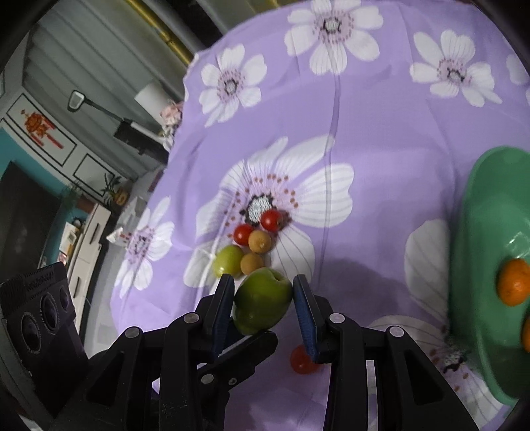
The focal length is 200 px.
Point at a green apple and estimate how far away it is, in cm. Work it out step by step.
Position in the image: (263, 303)
Edges: (238, 287), (281, 319)
Size in pixels = √((281 - 238)² + (319 - 287)²) = 54 px
Physical size ≈ 3.1 cm
Depth = focal length × physical size / size in pixels = 200 × 3.1 / 54 = 11.5 cm
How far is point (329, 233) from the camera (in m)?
0.209
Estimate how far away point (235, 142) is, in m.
0.388
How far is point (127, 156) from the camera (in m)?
1.688
